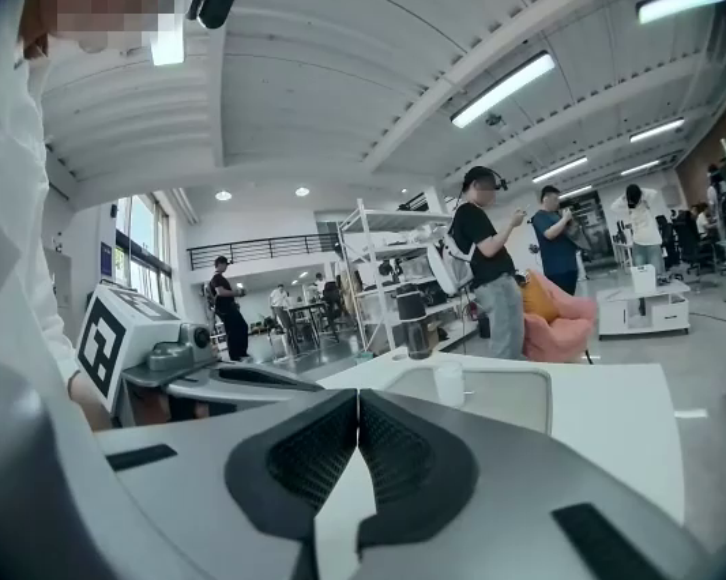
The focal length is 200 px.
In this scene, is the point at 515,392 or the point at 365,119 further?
the point at 365,119

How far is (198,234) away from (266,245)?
269.2 centimetres

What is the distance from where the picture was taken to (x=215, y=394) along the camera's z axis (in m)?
0.107

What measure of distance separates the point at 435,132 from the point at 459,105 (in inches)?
21.97

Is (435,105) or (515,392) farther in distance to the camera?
(435,105)

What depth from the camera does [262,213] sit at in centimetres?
714.8

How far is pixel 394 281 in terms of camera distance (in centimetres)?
255.8

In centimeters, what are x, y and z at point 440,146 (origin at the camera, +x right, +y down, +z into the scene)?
(123.4, -227.3, 275.7)

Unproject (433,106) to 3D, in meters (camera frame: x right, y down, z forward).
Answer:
(0.750, -1.926, 1.674)

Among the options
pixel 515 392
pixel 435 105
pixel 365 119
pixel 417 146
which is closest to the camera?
pixel 515 392

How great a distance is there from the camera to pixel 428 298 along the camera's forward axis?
2676mm

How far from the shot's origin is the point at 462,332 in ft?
9.032

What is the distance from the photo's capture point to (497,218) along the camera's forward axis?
17.487ft

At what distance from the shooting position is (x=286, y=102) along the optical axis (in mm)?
1535

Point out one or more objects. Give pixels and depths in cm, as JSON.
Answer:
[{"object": "cup", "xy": [447, 383], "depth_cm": 36.4}]

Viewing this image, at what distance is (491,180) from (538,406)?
4.710 ft

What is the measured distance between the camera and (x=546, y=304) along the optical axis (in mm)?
1421

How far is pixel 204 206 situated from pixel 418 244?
789.5 cm
